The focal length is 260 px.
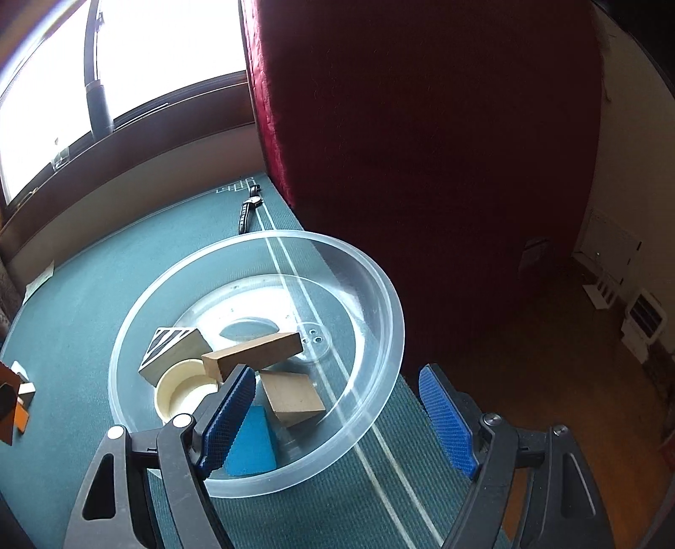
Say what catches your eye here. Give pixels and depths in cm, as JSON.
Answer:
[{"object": "red curtain", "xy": [422, 148], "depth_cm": 40.2}, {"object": "cream cup", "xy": [186, 391], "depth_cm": 14.7}, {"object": "bowl", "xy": [380, 287], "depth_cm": 17.8}, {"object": "long wooden block", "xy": [253, 355], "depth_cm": 14.5}]

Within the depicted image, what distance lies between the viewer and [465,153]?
0.438 m

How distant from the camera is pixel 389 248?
50.9cm

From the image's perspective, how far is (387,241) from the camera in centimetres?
49.7

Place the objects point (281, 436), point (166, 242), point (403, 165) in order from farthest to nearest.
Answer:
point (403, 165)
point (166, 242)
point (281, 436)

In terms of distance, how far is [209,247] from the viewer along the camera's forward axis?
0.239 metres

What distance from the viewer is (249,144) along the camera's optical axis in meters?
0.516

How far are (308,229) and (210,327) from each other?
268mm

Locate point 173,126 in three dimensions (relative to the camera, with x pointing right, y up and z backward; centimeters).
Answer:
(-38.3, 39.3, -41.3)

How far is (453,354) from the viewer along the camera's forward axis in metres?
0.894

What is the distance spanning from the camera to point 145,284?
262 millimetres

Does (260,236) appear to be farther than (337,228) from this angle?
No

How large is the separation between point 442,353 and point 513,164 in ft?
2.230

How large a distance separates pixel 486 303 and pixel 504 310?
21.3cm

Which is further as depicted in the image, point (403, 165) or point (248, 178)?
point (248, 178)

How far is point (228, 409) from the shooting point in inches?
3.30

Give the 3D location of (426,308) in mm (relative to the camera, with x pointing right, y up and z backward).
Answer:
(237, -31, -675)

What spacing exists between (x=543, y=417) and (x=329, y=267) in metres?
0.973
